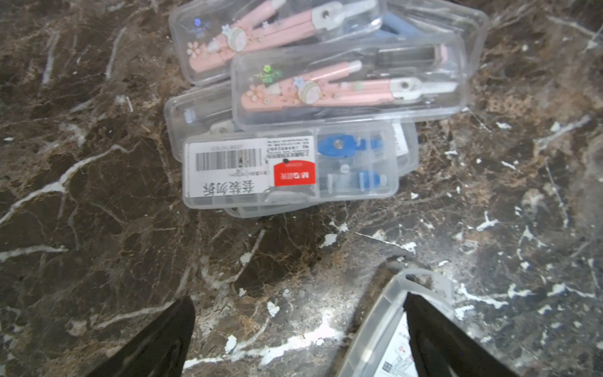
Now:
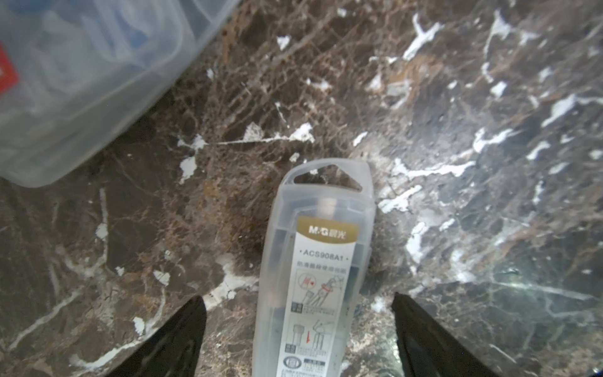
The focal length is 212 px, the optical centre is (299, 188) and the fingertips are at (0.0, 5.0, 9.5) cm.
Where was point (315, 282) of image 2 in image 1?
[405, 351]
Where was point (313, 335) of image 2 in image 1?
out of view
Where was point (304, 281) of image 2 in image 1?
[399, 348]
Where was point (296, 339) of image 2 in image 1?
out of view
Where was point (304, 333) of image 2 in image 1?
out of view
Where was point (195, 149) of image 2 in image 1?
[339, 230]
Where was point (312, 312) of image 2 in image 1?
[397, 374]
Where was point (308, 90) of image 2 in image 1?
[420, 225]
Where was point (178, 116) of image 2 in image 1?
[337, 208]
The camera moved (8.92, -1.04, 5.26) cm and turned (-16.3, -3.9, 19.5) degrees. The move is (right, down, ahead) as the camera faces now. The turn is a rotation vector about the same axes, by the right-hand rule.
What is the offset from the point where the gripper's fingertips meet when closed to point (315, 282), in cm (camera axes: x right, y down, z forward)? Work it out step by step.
Match in image 1: (405, 351)
Lens distortion: small
With the camera's turn undone = (405, 351) rotated by (16.3, 3.9, -19.5) degrees = (443, 236)
Shift in x = 443 - 315 = 128 px
Pixels from centre = 443 - 299 = 144 px
Depth = (focal length * move right - pixels from centre * move ahead) / shift = (212 * 8.92 - 144 * 5.26) / 128 = (1891.04 - 757.44) / 128 = 1133.6 / 128 = 8.9 cm
Right of the camera: about 0.7 cm
Down from the camera: about 3.7 cm
Offset = (right, down, depth) - fingertips = (0.7, 3.7, 8.9) - (0.0, 5.0, 9.5) = (0.7, -1.3, -0.6) cm
Between the fingers? maybe
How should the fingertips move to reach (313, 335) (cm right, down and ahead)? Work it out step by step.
Match in image 1: out of view, so can't triangulate
Estimated depth: about 9.8 cm
Right of the camera: about 0.7 cm
Down from the camera: about 6.4 cm
Offset = (right, down, depth) - fingertips = (0.7, 6.4, 9.8) - (0.0, 5.0, 9.5) = (0.7, 1.4, 0.3) cm
Between the fingers? maybe
